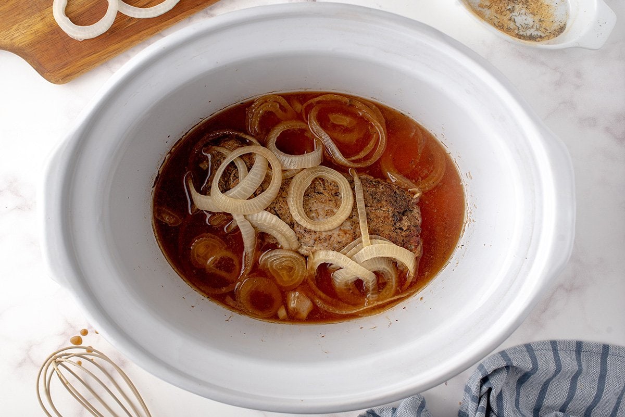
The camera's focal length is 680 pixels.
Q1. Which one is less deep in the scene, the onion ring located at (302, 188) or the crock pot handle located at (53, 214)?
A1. The crock pot handle

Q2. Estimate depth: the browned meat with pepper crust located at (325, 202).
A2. 54.0 centimeters

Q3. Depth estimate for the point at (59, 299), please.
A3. 59.4 centimeters

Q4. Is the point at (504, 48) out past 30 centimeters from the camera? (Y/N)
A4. Y

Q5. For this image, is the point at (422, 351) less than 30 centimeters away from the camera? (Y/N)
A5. N

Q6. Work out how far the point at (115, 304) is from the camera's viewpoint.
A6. 46.6 centimeters

